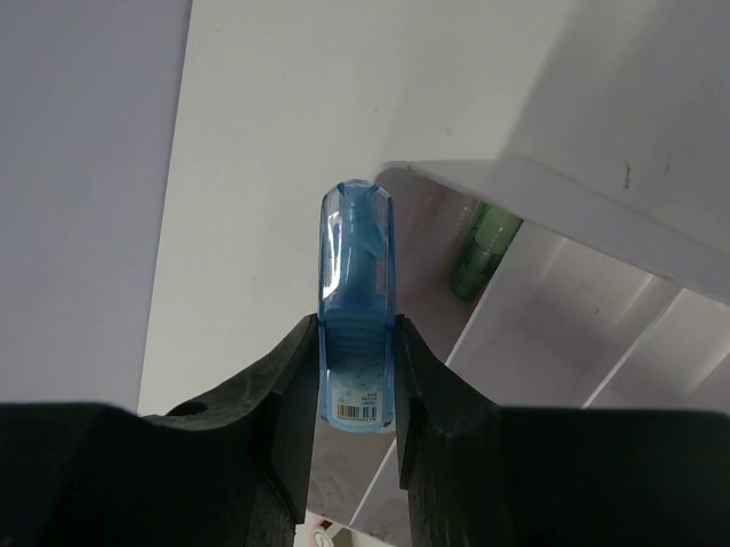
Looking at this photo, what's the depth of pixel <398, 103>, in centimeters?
About 28.6 cm
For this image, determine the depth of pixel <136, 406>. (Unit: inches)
About 24.6 in
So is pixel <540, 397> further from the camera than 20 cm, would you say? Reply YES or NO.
YES
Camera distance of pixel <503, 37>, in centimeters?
About 24.1 cm
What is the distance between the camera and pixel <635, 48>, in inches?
About 8.2 in
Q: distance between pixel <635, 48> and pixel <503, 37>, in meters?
About 0.066 m
